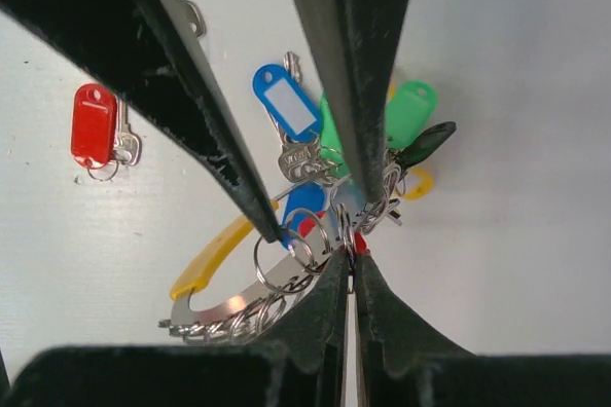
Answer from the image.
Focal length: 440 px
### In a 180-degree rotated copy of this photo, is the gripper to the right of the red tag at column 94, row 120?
No.

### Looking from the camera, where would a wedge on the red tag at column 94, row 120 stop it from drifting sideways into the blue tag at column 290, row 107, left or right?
Right.

